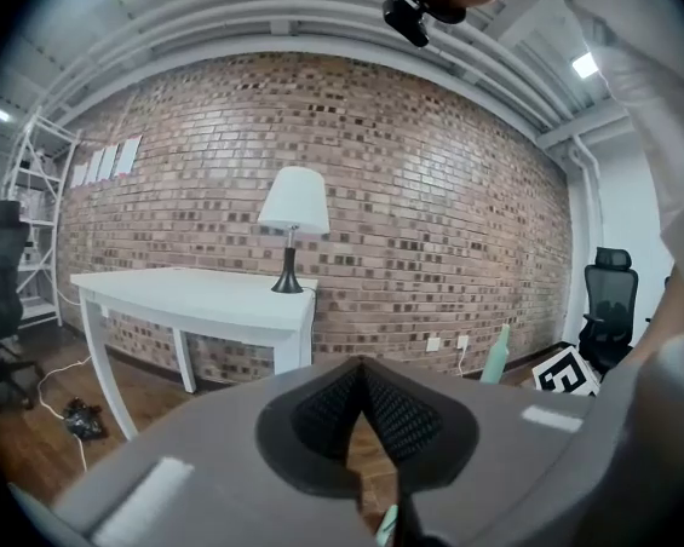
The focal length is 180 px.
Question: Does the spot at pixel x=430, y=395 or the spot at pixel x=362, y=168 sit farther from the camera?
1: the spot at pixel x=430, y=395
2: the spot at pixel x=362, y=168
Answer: 2: the spot at pixel x=362, y=168

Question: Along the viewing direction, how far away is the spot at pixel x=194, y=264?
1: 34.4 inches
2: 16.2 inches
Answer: 1: 34.4 inches

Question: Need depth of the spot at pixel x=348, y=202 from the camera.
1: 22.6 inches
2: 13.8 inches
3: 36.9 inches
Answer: 3: 36.9 inches

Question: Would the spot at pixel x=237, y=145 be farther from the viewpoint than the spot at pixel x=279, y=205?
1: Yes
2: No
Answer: 1: Yes

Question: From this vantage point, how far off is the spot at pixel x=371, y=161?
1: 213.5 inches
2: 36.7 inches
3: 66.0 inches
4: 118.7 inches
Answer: 2: 36.7 inches

